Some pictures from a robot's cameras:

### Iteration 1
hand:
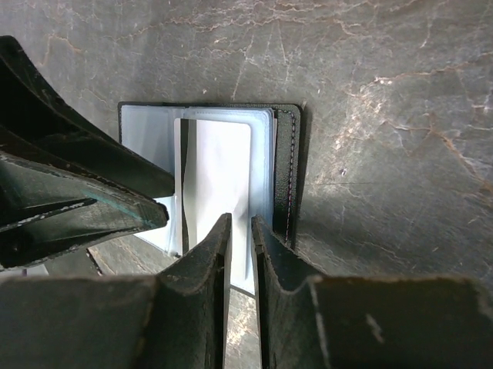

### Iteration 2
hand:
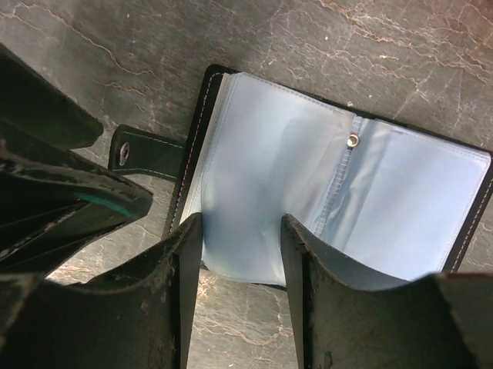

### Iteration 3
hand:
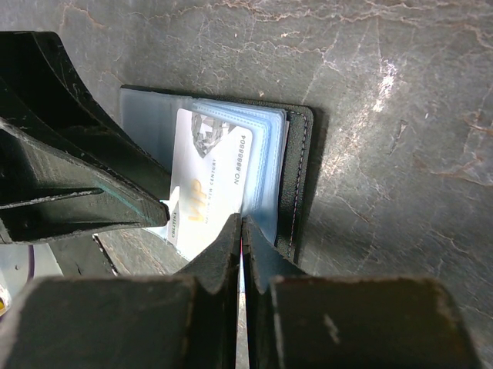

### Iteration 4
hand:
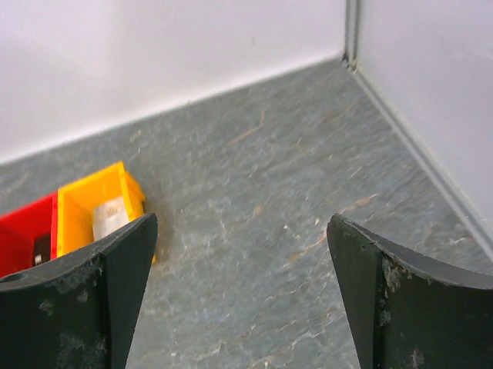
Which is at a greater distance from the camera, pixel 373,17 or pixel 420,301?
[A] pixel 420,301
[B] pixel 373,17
B
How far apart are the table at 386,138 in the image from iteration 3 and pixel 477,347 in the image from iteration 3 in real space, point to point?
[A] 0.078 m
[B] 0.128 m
A
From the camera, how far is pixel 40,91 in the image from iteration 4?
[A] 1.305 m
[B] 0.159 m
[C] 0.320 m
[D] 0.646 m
D
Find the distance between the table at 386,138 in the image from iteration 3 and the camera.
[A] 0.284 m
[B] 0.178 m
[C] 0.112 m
C
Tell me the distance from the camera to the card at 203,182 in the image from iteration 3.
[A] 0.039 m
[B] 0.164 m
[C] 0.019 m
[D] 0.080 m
B
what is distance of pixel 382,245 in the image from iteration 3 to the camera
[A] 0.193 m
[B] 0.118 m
B
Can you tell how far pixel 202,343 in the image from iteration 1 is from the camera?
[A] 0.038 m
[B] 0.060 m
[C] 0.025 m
B
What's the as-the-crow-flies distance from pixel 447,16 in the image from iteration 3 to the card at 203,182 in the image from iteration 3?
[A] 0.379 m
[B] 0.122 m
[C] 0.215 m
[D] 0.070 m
B
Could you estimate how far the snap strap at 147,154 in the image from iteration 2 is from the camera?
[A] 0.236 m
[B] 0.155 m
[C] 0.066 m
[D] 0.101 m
B
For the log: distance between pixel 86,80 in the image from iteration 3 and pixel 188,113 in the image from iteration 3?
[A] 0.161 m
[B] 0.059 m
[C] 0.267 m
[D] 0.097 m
A
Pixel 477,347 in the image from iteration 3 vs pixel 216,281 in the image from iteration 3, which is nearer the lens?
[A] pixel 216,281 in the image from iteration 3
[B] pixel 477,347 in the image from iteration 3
A
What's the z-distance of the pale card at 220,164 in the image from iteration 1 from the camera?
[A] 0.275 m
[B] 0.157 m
B
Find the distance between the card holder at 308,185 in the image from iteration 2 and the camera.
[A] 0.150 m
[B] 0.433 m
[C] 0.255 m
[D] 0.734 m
A
